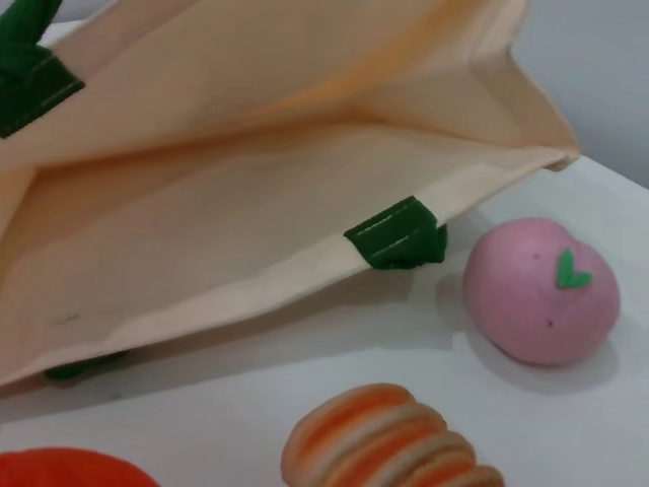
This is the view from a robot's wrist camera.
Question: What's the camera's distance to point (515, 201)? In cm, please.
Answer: 40.4 cm.

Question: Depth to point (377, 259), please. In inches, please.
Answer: 11.0 in.

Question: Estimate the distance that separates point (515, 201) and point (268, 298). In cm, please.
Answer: 19.7 cm.

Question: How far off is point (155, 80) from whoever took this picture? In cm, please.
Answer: 30.0 cm.

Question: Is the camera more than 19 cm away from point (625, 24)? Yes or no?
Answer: Yes.

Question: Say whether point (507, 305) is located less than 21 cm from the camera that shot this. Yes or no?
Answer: No.

